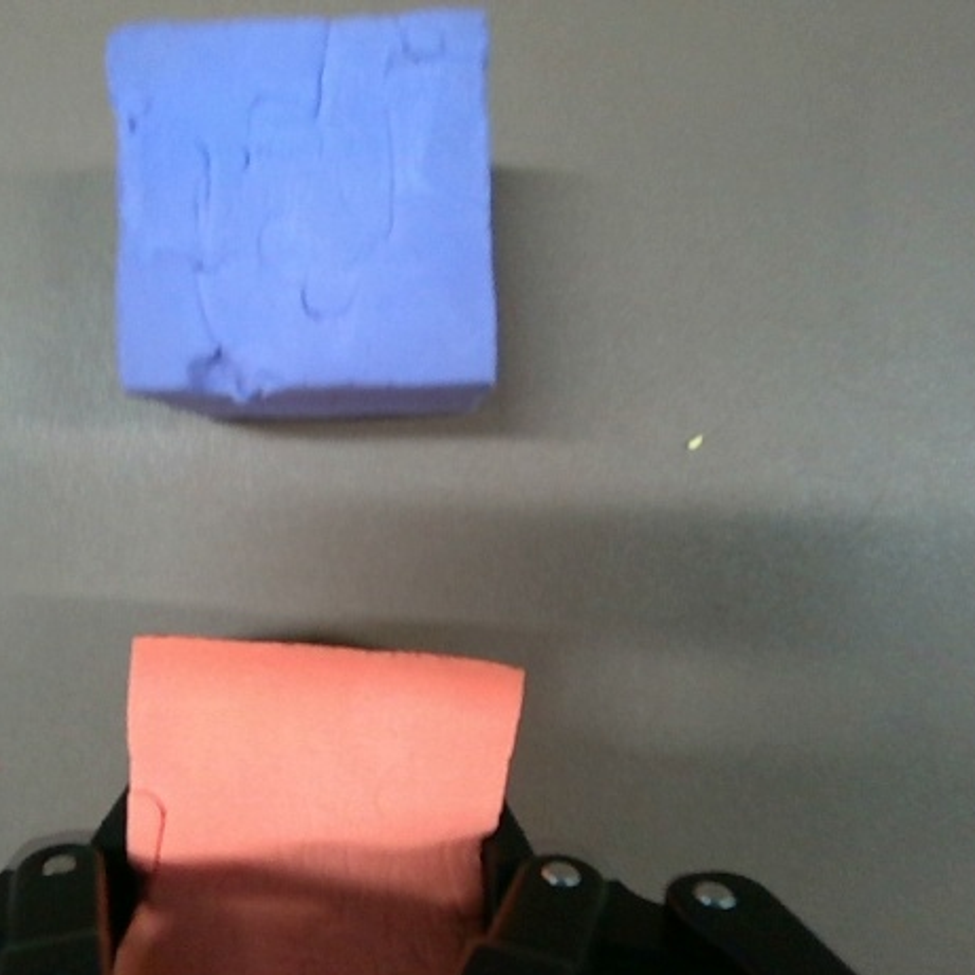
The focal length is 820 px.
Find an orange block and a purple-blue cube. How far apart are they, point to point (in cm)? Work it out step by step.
Orange block: at (324, 741), depth: about 12.7 cm
Purple-blue cube: at (305, 210), depth: about 13.2 cm
Offset across the image: about 8.4 cm
Depth offset = 13.2 - 12.7 = 0.5 cm
Total distance = sqrt(offset across the image^2 + depth offset^2) = sqrt(8.4^2 + 0.5^2) = 8.4 cm
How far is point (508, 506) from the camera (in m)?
0.190
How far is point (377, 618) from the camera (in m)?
0.193
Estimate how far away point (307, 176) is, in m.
0.131
